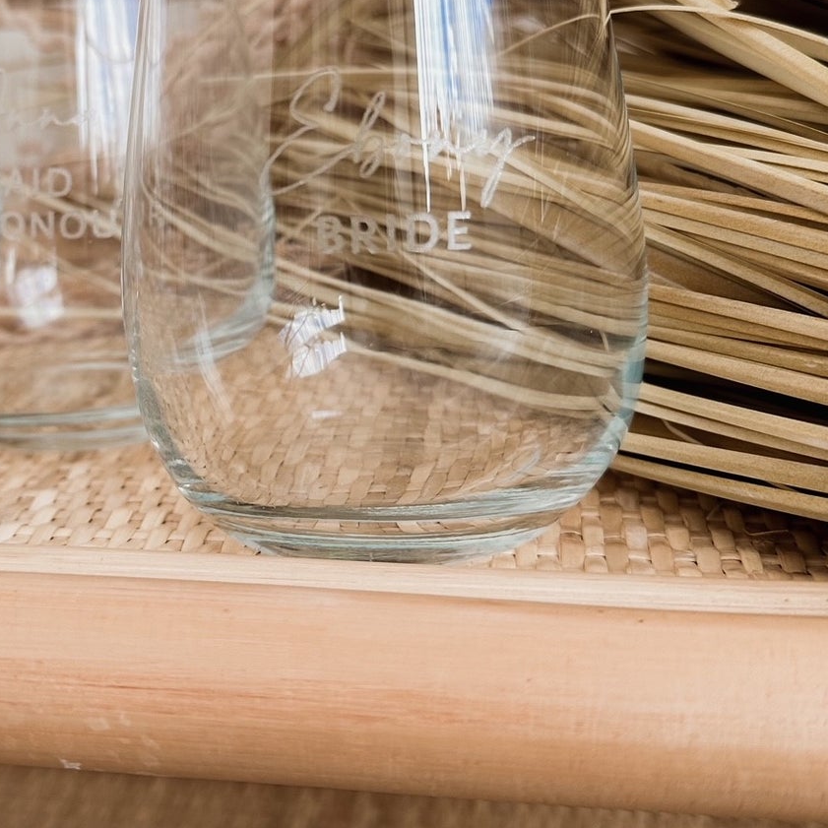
measured depth of the glass base at (386, 531) (cm): 37.3
the clear glass tumbler at (382, 191) depth (from camera) (cm): 36.0
the surface at (124, 605) depth estimate (cm): 34.7
distance between the glass base at (386, 531) and the clear glass tumbler at (382, 191) (cm): 5.7
